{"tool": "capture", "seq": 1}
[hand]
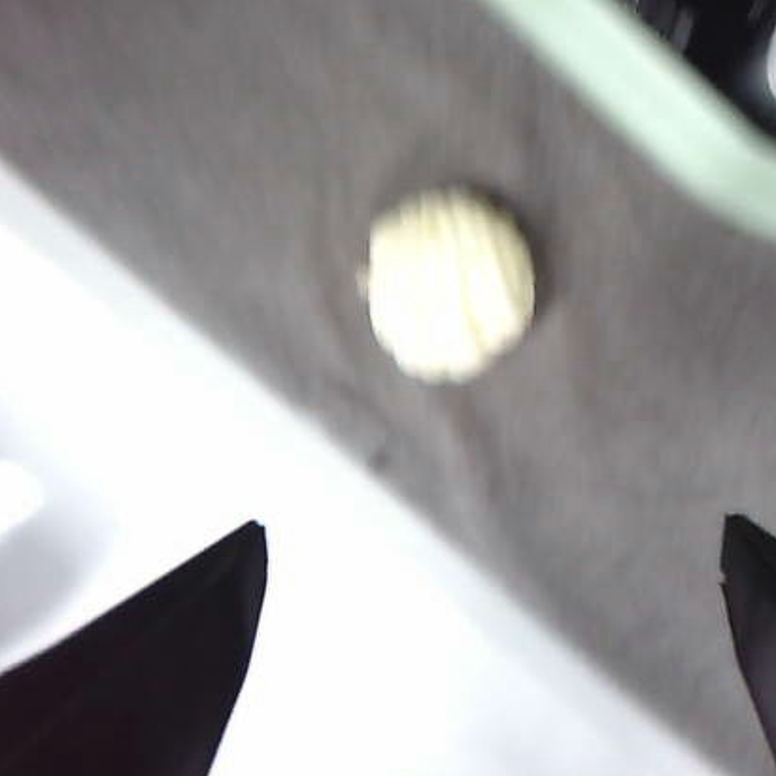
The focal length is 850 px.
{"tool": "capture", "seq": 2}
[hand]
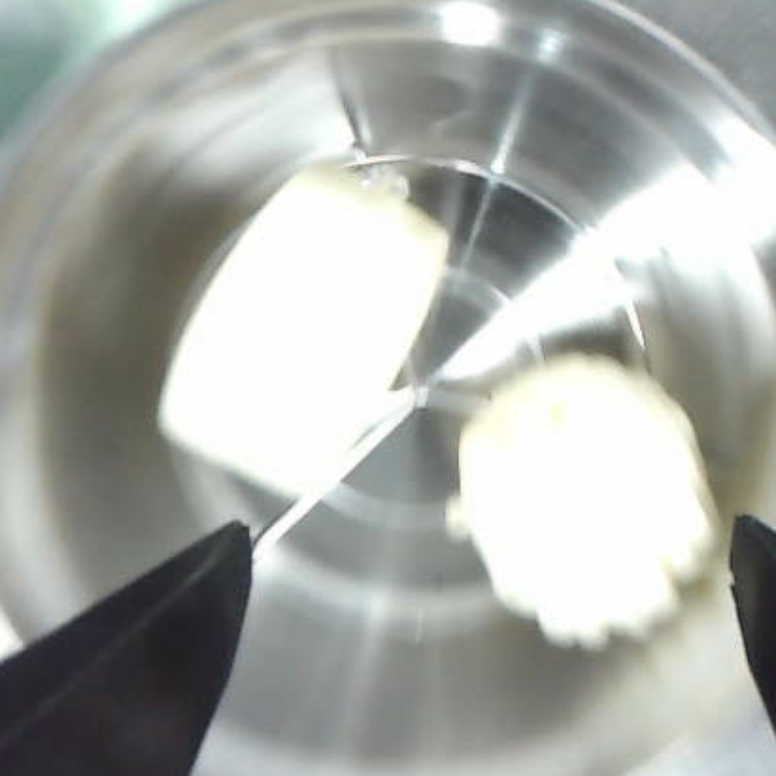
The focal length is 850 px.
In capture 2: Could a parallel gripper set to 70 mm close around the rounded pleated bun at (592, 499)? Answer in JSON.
{"value": true}

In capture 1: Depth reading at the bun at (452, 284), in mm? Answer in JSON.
{"value_mm": 257}

